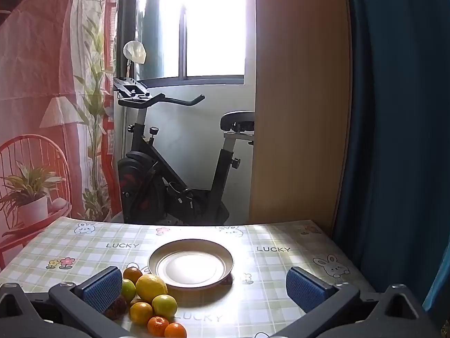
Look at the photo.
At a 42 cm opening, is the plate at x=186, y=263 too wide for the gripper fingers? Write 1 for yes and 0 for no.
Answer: 0
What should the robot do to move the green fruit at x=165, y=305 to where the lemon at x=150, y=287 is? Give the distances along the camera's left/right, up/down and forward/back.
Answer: left 3.3 cm, up 2.2 cm, forward 3.3 cm
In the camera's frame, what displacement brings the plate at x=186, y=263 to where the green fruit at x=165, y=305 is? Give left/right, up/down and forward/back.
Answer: left 2.6 cm, down 3.7 cm, back 16.9 cm
